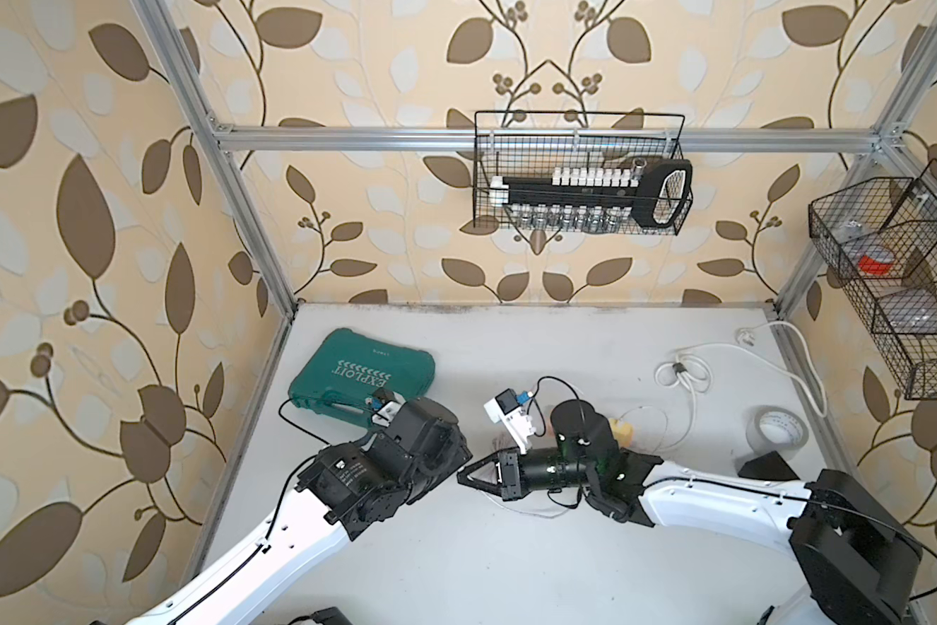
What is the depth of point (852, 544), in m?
0.49
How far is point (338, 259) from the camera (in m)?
1.17
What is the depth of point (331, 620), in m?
0.67
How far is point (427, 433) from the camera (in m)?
0.55
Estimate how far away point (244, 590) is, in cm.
42.9
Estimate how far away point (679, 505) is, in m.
0.57
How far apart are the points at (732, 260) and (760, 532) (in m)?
0.82
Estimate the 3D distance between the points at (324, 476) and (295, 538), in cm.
6.2
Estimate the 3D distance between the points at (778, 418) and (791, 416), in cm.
2.5
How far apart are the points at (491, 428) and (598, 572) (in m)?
0.33
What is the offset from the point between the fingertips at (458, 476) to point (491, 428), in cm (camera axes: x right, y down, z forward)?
4.7, -7.3, -2.1
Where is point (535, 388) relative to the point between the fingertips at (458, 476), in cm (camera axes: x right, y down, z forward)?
10.7, -12.8, -3.7
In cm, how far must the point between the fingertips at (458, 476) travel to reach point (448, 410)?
18.7
